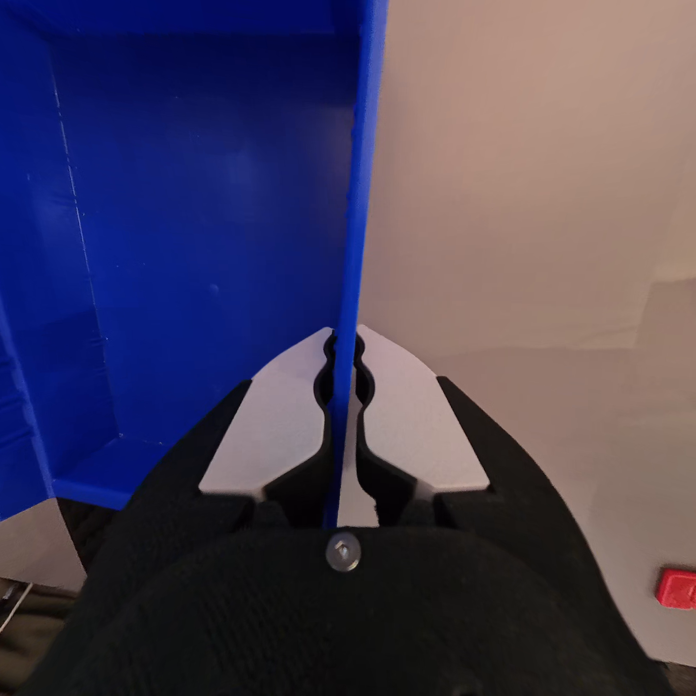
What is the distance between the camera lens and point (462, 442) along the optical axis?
0.245 feet

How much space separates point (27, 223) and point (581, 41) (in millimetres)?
296

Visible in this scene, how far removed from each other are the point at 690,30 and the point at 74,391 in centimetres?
38.0

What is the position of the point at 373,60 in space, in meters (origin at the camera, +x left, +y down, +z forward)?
(-0.006, -0.072, 0.073)

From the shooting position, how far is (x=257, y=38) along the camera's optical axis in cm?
14.6

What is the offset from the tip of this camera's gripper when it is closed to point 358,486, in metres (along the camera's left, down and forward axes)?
(-0.009, 0.113, 0.079)

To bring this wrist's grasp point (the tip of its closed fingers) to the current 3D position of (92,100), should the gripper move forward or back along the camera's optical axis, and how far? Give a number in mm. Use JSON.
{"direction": "forward", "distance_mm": 21}

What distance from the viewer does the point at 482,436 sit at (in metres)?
0.076

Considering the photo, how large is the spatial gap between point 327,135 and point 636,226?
16.4 cm

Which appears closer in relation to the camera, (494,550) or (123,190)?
(494,550)

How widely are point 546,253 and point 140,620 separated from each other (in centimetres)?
20.1

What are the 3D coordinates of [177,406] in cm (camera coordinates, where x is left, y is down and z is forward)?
(12.9, 4.4, 22.1)

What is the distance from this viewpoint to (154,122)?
165mm

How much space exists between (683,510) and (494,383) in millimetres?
149

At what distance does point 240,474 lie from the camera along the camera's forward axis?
0.220ft

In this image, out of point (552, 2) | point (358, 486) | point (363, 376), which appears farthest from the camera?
point (358, 486)

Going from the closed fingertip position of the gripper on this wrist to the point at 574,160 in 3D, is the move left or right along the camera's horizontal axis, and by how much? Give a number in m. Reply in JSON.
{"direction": "right", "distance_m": 0.112}

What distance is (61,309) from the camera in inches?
7.36

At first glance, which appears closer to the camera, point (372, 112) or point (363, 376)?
point (372, 112)

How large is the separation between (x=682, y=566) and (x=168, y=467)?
0.327m

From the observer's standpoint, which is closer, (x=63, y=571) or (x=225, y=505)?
(x=225, y=505)

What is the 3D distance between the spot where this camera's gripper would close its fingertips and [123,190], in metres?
0.166

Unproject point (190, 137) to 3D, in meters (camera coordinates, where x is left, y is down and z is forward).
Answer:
(0.089, -0.118, 0.164)

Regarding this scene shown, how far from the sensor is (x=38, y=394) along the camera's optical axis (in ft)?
0.596

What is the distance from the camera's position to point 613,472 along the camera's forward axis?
0.615ft

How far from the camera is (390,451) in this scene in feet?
0.237

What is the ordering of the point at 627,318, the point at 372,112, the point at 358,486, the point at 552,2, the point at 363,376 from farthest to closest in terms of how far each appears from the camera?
the point at 358,486 > the point at 627,318 > the point at 552,2 > the point at 363,376 > the point at 372,112
